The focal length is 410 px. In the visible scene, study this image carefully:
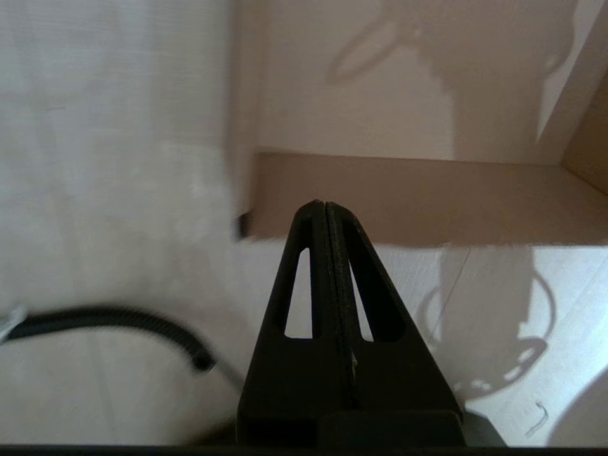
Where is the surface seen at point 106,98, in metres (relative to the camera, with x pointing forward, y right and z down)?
(0.296, -0.145, -0.095)

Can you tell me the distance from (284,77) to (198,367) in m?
0.319

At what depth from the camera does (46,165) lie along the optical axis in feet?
1.017

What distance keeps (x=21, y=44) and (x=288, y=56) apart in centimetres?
18.1

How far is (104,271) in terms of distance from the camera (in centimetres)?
37.3

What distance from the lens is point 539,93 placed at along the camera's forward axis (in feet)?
1.218

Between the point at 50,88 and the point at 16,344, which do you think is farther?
the point at 16,344

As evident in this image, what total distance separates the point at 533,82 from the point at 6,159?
43.6cm

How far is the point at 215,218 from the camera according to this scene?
0.373 m

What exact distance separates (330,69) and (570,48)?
0.207 m

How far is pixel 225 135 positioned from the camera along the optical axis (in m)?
0.333

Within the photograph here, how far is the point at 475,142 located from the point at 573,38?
0.356 ft

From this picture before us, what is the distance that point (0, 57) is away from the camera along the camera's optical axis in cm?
26.5

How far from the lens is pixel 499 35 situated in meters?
0.336

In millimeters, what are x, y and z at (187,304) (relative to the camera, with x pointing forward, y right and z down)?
(419, -120, 79)

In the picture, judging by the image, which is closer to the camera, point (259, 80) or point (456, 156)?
point (259, 80)

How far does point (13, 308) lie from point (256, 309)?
0.232m

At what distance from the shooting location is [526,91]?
14.49 inches

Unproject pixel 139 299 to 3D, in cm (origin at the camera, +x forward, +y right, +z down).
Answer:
(40.1, -16.4, 7.1)

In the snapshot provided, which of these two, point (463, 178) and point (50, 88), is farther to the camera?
point (463, 178)

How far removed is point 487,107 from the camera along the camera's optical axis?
1.213ft
